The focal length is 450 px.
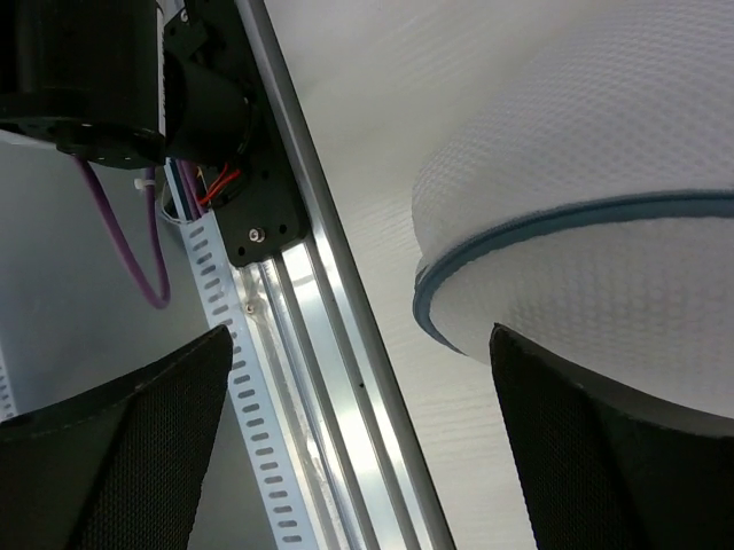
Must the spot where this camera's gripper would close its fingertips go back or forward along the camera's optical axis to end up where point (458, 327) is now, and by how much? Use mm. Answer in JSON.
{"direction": "forward", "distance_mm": 22}

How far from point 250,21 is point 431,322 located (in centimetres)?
25.4

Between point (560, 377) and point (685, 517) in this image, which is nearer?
point (685, 517)

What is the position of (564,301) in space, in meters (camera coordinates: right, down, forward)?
(0.058, 0.008, 0.130)

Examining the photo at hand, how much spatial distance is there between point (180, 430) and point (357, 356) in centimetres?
18.4

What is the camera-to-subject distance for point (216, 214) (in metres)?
0.33

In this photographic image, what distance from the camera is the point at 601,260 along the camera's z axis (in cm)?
11.6

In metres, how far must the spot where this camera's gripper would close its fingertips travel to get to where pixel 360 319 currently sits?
0.14

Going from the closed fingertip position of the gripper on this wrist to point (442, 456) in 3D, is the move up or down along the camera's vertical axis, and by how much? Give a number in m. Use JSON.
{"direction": "down", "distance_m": 0.086}

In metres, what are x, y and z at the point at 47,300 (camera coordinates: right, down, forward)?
(-0.337, 0.026, 0.472)

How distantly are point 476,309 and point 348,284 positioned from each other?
0.463 feet

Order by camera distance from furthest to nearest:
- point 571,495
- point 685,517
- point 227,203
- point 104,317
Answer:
1. point 104,317
2. point 227,203
3. point 571,495
4. point 685,517

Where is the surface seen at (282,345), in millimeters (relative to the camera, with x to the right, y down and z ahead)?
(-58, 49, 316)

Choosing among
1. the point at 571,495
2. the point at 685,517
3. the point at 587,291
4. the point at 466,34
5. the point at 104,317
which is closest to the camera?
the point at 685,517

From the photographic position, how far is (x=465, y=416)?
0.842 ft

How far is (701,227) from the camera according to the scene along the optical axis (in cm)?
9.7

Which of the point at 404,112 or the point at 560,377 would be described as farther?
the point at 404,112

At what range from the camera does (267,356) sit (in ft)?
1.06

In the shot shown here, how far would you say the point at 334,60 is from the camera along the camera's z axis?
0.29 m

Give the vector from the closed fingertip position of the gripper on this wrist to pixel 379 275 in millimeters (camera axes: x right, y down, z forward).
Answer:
(11, -21, 130)

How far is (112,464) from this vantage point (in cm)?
8.0

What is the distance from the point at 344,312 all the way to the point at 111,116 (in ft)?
0.54

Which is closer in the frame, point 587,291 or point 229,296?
point 587,291

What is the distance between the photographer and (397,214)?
0.27 m

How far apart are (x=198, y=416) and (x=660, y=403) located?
10.8 cm

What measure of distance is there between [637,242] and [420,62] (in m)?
0.19

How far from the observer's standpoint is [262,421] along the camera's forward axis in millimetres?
330
